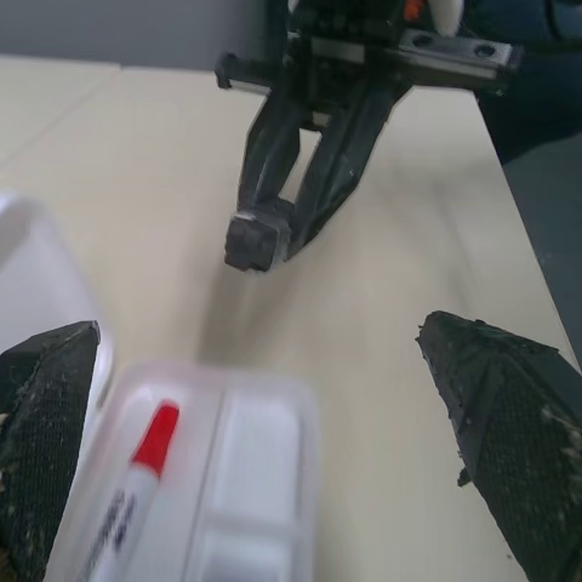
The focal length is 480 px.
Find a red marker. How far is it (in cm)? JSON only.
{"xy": [120, 528], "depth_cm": 16.1}
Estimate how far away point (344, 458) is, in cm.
19.3
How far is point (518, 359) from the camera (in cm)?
7.4
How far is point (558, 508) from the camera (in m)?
0.063
